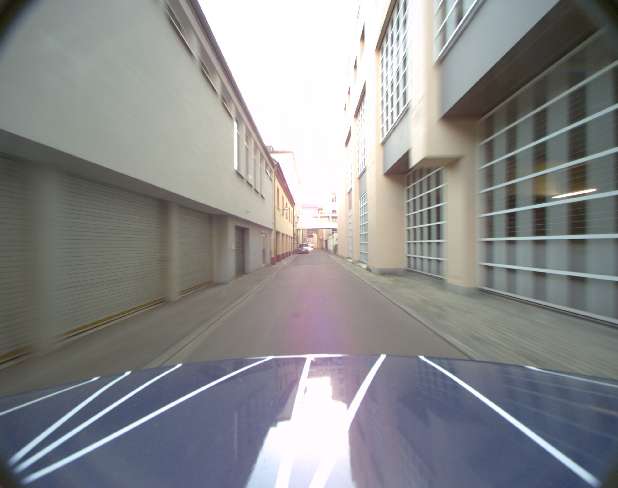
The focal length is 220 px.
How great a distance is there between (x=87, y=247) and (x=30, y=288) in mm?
1074

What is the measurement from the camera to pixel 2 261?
277 centimetres

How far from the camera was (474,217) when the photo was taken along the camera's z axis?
18.0ft

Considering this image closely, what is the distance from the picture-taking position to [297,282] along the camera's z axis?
30.7ft

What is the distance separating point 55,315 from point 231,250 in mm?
5561

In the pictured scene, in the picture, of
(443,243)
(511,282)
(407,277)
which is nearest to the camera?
(511,282)

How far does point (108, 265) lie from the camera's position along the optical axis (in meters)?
4.10

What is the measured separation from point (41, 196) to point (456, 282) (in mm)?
8318

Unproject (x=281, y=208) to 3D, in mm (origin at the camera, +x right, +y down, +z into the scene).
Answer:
(-2795, -3665, 21256)

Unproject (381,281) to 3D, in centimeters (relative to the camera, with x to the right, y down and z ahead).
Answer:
(296, 143, 901)

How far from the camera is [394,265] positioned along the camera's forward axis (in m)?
9.98

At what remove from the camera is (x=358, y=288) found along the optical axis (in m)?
7.99

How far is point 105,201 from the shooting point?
408 centimetres

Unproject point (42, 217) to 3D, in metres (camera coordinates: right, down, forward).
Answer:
(-3.62, -0.39, 2.93)

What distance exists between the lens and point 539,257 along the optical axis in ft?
13.4

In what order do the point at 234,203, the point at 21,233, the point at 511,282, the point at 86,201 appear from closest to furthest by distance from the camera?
the point at 21,233 < the point at 86,201 < the point at 511,282 < the point at 234,203

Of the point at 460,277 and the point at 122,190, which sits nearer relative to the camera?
the point at 122,190

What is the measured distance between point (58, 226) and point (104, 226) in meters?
0.73

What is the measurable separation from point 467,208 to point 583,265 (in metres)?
2.45

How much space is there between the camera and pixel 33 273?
2.85m

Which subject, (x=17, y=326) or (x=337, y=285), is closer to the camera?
(x=17, y=326)

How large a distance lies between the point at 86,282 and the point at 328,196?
47.6 meters
